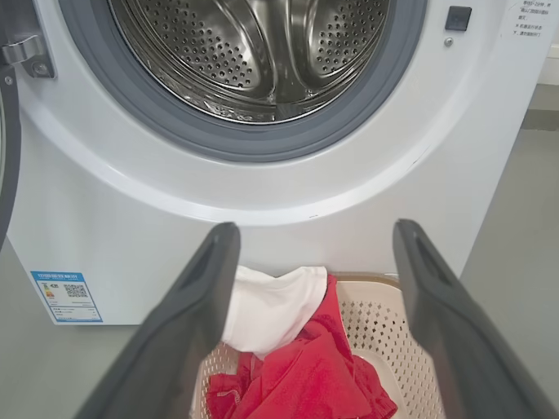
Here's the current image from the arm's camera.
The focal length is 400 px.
### Q: distance between the clothes at pixel (290, 388) and pixel (339, 190)?
0.227 meters.

### Is the clothes at pixel (290, 388) at less than 0.92 meters from the camera? Reply YES or NO.
YES.

### Let me check the distance from pixel (210, 162) to pixel (65, 68).
0.174 meters.

### Pick the farther one: pixel (65, 68) or pixel (549, 178).
Pixel (549, 178).

### Find the distance between pixel (210, 162) and the camera.
0.468 meters.

### Pixel (269, 404) to pixel (527, 163), how far?
0.981 meters.

### What depth does the camera see pixel (527, 163) at?
1.036 meters.

